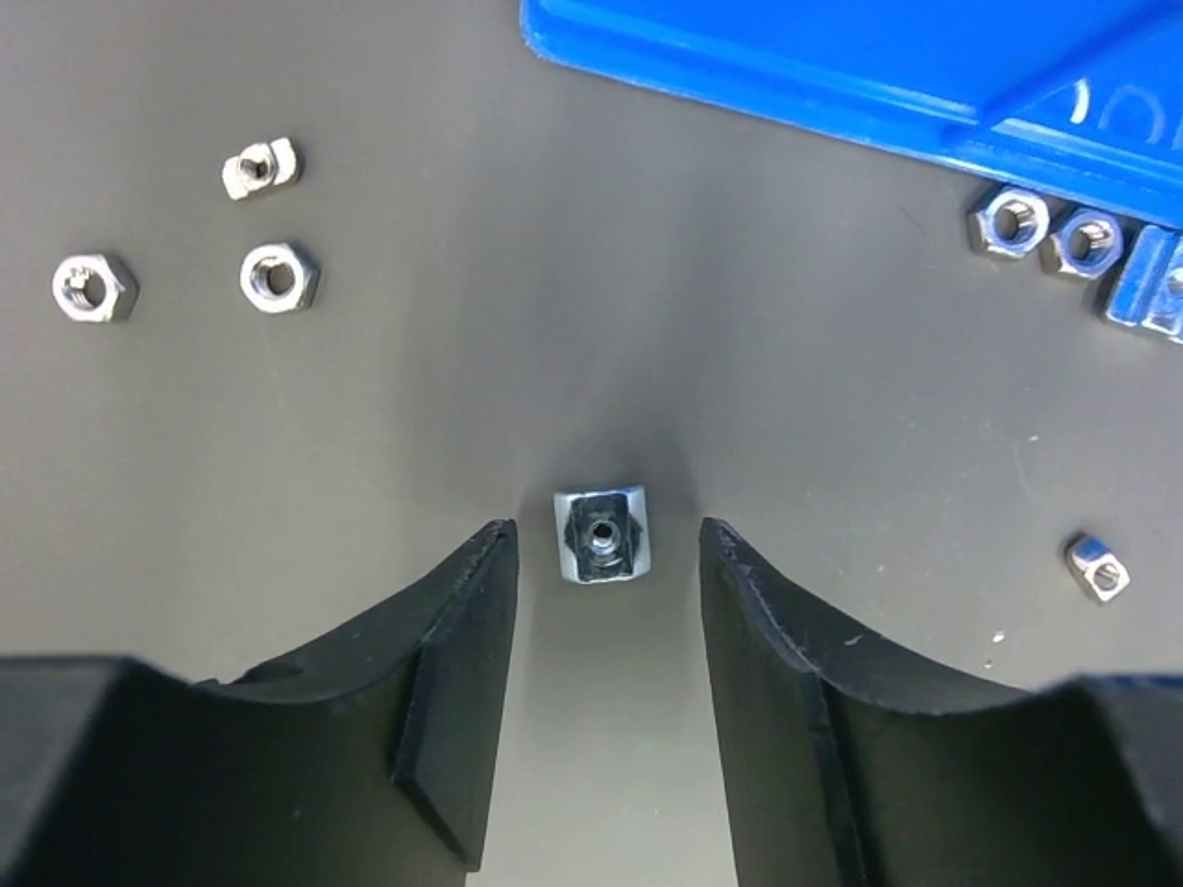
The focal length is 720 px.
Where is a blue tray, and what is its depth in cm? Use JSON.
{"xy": [1000, 115], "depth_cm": 12.5}
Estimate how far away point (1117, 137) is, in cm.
13.9
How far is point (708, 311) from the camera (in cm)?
15.0
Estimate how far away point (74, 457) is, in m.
0.154
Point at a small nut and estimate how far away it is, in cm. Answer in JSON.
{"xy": [278, 278], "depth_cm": 14.9}
